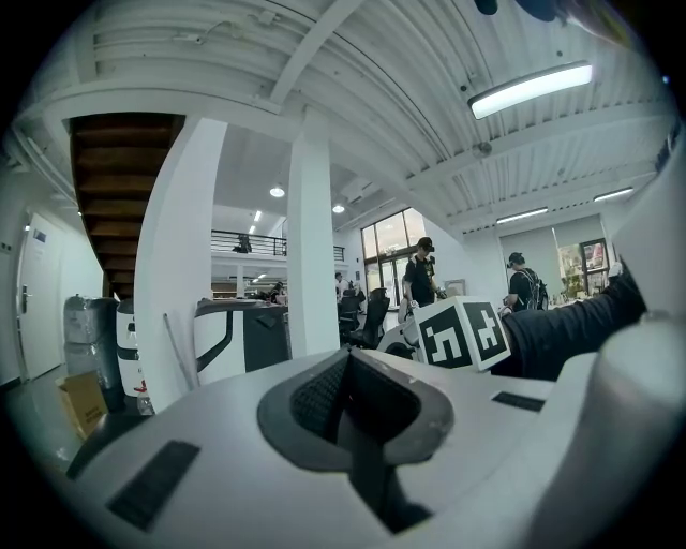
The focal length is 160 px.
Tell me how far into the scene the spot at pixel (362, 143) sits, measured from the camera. 1.42 meters.
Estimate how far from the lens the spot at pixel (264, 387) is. 0.07 meters.
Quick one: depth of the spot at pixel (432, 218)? 2.85 meters.
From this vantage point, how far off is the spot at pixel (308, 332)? 0.79 meters.
